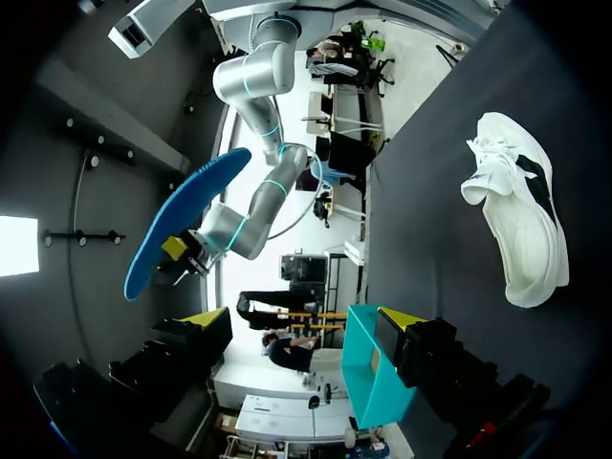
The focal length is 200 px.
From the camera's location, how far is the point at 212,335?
0.077 metres

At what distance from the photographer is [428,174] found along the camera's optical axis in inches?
17.73

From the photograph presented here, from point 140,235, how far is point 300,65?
14.717 feet

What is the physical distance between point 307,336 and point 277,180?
277.4cm

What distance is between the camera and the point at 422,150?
473 millimetres

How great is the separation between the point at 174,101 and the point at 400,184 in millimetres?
3535

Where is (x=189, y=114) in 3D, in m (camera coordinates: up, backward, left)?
(2.207, -2.787, 2.101)

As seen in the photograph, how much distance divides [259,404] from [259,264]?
7.840 ft

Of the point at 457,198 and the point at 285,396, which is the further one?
the point at 285,396

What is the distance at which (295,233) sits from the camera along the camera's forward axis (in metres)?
3.232

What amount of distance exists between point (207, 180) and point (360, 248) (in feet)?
8.385

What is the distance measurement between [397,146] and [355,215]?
2.564m

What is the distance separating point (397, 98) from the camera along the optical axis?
1920 millimetres

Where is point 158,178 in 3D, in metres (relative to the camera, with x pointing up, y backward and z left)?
(0.847, -2.383, 2.203)

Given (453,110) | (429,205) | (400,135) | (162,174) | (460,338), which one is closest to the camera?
(460,338)

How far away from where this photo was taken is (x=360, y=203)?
3084 mm

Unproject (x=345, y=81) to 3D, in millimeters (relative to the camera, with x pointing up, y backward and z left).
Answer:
(2101, -2156, -570)

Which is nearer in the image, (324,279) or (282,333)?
(324,279)

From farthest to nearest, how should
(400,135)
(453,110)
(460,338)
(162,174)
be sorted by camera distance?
(162,174)
(400,135)
(453,110)
(460,338)

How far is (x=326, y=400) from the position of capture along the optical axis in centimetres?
188.0

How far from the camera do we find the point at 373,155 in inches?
86.63

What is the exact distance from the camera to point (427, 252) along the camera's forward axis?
17.88 inches

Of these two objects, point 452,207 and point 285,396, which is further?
point 285,396
